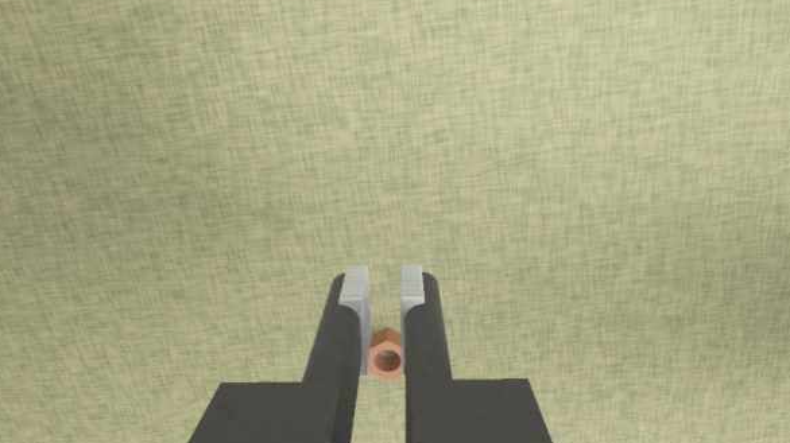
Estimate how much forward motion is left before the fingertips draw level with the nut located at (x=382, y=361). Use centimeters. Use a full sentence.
Along the gripper's pointing direction, the nut located at (x=382, y=361) lies ahead of the fingertips by 12.7cm.

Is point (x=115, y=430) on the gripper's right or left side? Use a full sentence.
Horizontally, point (x=115, y=430) is offset from the gripper to the left.

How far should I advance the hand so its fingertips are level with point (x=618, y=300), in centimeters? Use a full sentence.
In the gripper's forward direction, the gap from the tips to point (x=618, y=300) measures 13.2cm.

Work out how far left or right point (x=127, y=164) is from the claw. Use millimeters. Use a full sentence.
The off-center distance of point (x=127, y=164) from the gripper centerline is 148mm to the left.

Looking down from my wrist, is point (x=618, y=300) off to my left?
nope

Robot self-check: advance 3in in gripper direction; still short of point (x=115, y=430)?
yep

